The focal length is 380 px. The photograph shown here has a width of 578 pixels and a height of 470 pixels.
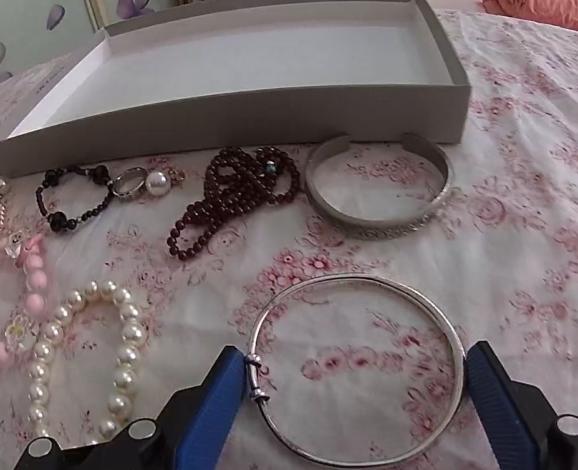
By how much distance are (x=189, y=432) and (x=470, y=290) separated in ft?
0.344

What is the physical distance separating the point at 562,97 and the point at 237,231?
0.230 m

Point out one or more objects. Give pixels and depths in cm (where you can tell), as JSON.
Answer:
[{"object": "empty grey box", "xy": [234, 122], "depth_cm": 18.5}, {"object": "white pearl bracelet", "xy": [90, 359]}, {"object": "black bead bracelet", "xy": [72, 203]}, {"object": "wide silver cuff", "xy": [377, 190], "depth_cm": 16.6}, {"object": "thin silver bangle", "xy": [358, 371]}, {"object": "pearl earring", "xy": [157, 182], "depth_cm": 18.2}]

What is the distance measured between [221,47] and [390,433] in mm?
309

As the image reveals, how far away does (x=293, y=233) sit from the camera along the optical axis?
15.7 cm

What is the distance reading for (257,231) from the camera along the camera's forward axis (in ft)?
0.529

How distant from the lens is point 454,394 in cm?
10.5

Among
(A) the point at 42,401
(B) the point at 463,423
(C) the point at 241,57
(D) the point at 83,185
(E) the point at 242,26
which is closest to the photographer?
(B) the point at 463,423

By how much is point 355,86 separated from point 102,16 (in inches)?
63.86

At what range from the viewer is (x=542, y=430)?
0.061m

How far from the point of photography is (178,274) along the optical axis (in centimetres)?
15.3

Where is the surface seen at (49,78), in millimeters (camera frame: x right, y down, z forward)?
(-222, -139, 278)

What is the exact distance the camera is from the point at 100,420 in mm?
117

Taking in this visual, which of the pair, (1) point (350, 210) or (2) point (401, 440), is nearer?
(2) point (401, 440)

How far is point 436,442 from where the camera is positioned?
0.096 m

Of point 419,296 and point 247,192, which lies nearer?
point 419,296

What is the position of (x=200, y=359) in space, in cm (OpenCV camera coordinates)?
(-3.2, 4.3, 12.8)

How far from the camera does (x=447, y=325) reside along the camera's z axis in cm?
12.0
